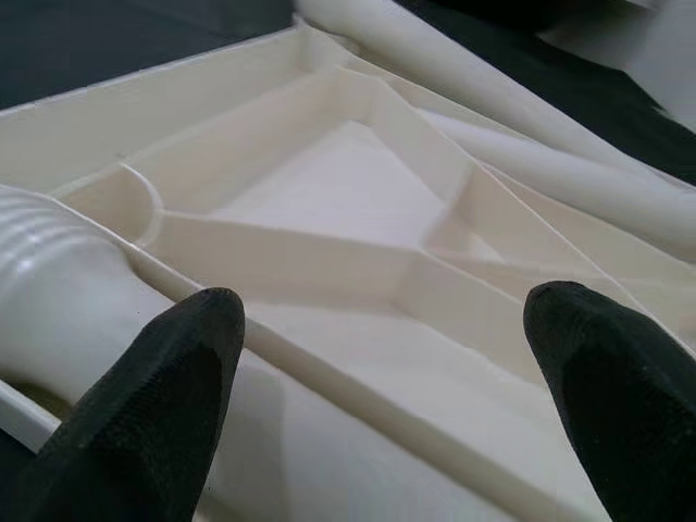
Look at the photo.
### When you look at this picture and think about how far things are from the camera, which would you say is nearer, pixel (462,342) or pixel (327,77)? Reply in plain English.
Of pixel (462,342) and pixel (327,77), nearest the camera position is pixel (462,342).

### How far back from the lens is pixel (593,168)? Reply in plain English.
The z-distance from the camera to pixel (593,168) is 0.253 m.

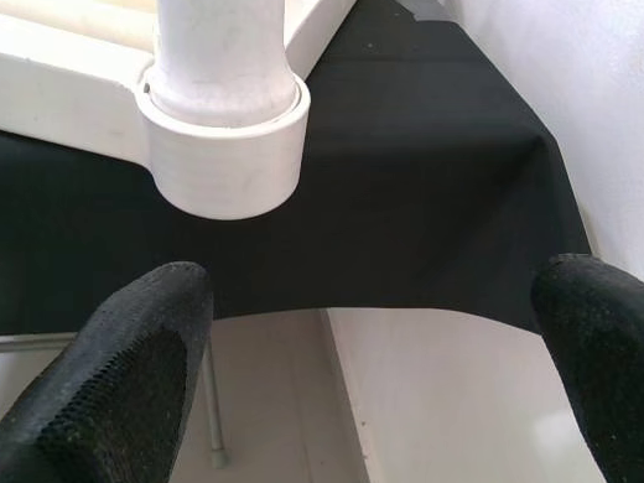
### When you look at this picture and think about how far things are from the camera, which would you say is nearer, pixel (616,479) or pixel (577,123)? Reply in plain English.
Of pixel (616,479) and pixel (577,123), nearest the camera position is pixel (616,479).

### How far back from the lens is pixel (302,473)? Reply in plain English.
The z-distance from the camera to pixel (302,473) is 0.840 m.

